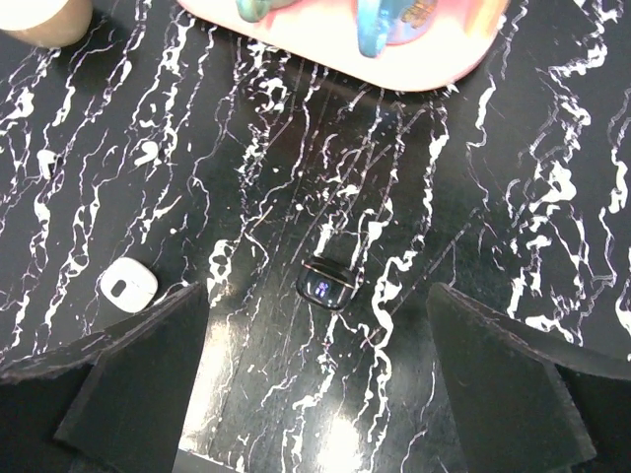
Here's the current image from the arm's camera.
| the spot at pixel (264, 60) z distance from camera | 43.7 cm |
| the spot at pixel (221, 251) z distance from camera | 39.7 cm |
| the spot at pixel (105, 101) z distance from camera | 44.7 cm |
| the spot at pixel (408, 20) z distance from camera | 35.3 cm |
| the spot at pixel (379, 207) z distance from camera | 39.0 cm |
